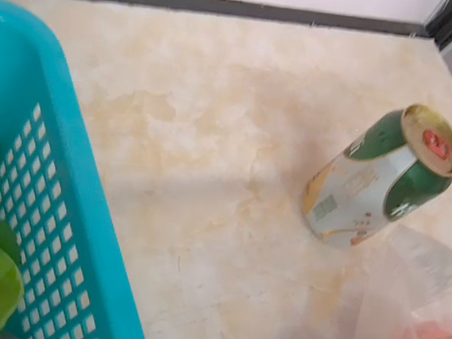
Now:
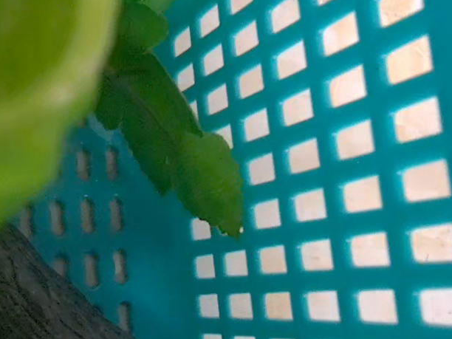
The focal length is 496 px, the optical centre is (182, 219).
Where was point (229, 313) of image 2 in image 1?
[41, 292]
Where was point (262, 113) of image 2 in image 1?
[34, 191]
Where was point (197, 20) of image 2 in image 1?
[7, 158]
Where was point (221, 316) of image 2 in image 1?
[39, 296]
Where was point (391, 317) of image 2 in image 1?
[78, 252]
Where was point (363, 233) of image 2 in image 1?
[66, 224]
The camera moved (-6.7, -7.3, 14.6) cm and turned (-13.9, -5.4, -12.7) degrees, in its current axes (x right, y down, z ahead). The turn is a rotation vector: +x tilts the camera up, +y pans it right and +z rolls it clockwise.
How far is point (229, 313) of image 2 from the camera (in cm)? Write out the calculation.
Match in image 1: (41, 292)
Lens distortion: small, but non-square pixels can throw off triangulation
Estimated depth ≈ 14.7 cm
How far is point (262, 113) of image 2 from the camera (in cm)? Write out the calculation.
Match in image 1: (34, 191)
Lens distortion: small, but non-square pixels can throw off triangulation
Estimated depth ≈ 13.2 cm
